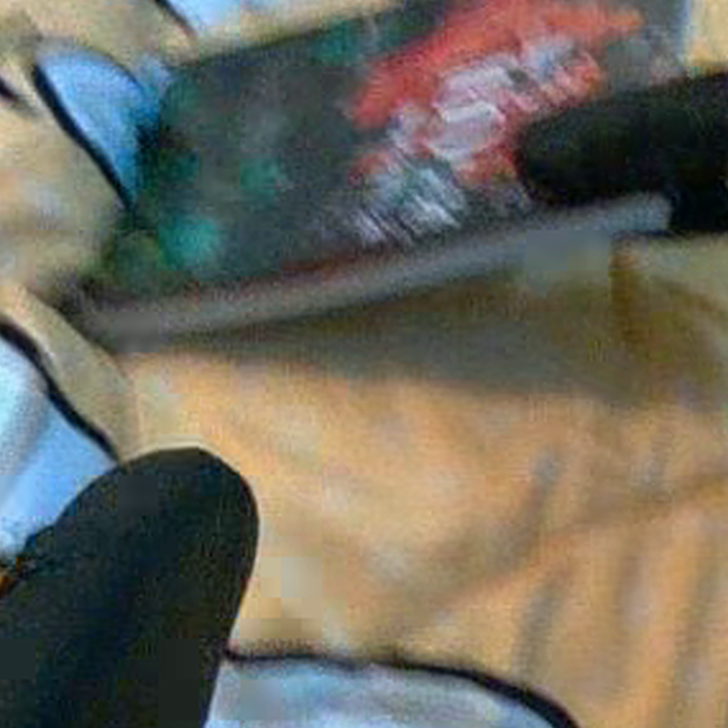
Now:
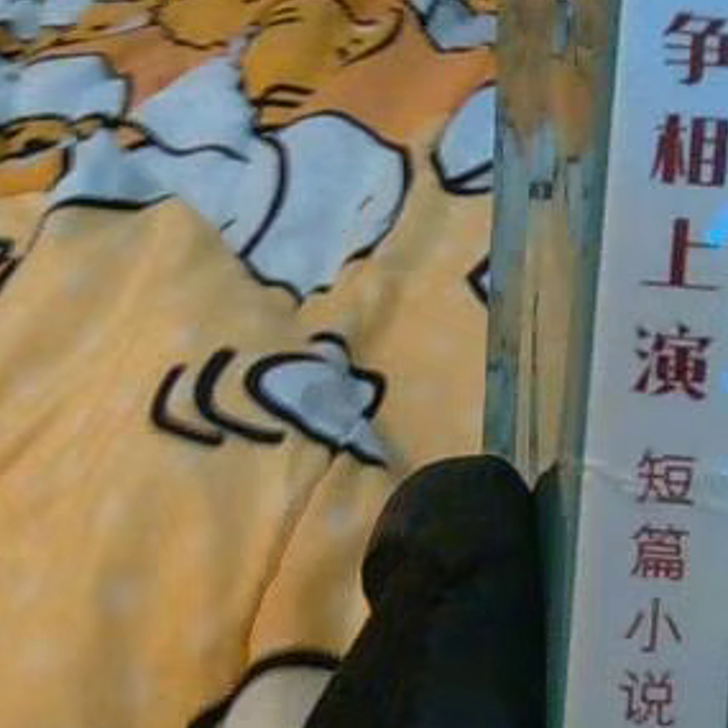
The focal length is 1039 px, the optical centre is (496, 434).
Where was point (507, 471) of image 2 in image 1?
on the gripper
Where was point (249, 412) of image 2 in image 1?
[19, 77]
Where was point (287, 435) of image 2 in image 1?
[36, 110]
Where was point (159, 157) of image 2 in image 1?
out of view
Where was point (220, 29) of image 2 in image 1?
out of view
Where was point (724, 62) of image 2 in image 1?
out of view
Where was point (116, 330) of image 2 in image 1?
out of view
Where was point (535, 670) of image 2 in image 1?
on the gripper
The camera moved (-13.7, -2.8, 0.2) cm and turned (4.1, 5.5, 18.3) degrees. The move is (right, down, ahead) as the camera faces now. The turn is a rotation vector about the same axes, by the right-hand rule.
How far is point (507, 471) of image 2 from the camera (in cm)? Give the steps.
Same point in image 1: it moves with the camera, so can't triangulate
Depth ≈ 8.9 cm
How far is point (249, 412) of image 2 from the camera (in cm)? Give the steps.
Same point in image 1: (19, 77)
Lens distortion: small
Without the rotation = (19, 77) rotated by (-4.1, -5.5, -18.3) degrees = (-179, 329)
Parallax in x = -179 - 249 = -428 px
Pixels from centre = -179 - 496 = -675 px
Depth = (focal length × move right - pixels from centre × move ahead) / parallax = (1039 × (-13.7) - (-675) × 0.2) / (-428) = (-14234.3 - (-135)) / (-428) = -14099.3 / (-428) = 32.9 cm
